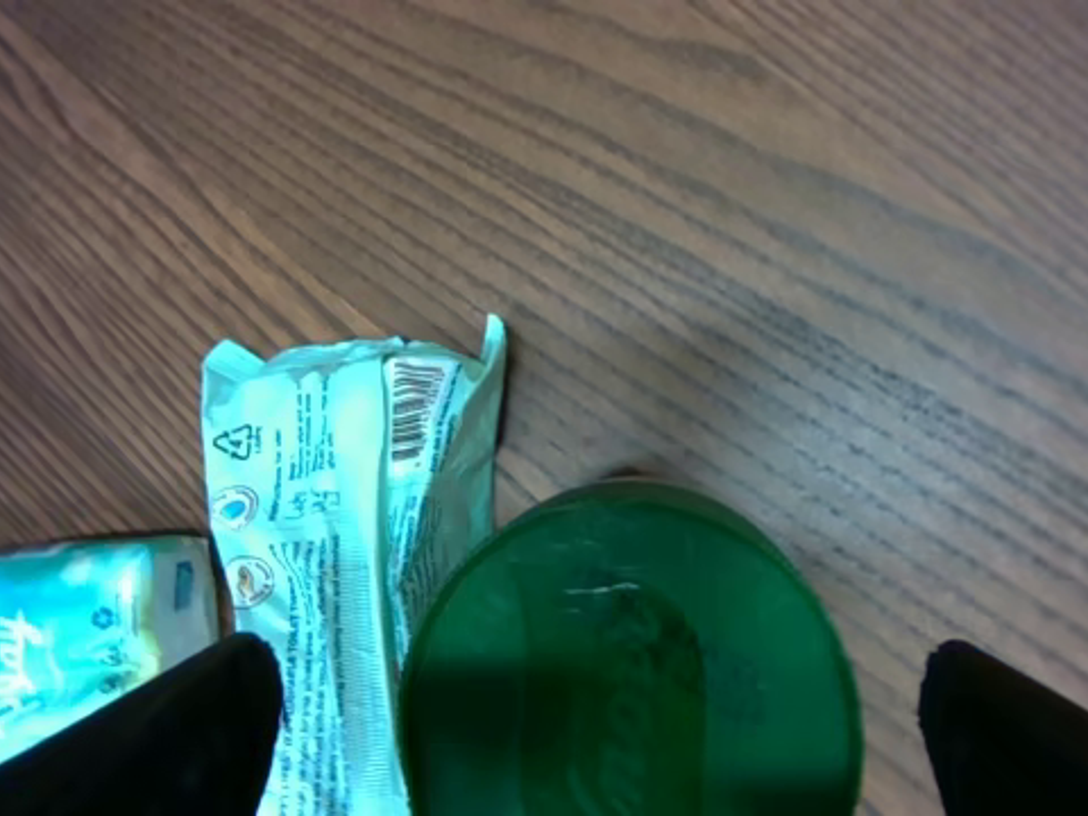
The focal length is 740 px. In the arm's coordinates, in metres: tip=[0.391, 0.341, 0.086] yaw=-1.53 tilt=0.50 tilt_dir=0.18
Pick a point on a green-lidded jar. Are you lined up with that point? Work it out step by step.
Green-lidded jar: at (629, 683)
Spot straight below the gripper: (608, 660)
Gap right in the image ≈ 0.003 m
Gap up in the image ≈ -0.003 m
Image right, in the arm's axes = (cos(yaw), sin(yaw)) = (cos(-1.53), sin(-1.53)) = (0.041, -0.999)
Image up, in the arm's axes = (-sin(yaw), cos(yaw)) = (0.999, 0.041)
Move = gap right * image right + gap up * image up = 0.003 * (0.041, -0.999) + (-0.003) * (0.999, 0.041) = (-0.003, -0.003) m
Target = tip + move = (0.391, 0.341) + (-0.003, -0.003) = (0.388, 0.338) m
Distance to move = sqrt((-0.003)^2 + (-0.003)^2) = 0.004 m
Lined up (within 0.02 m)? 0.004 < 0.02, so yes
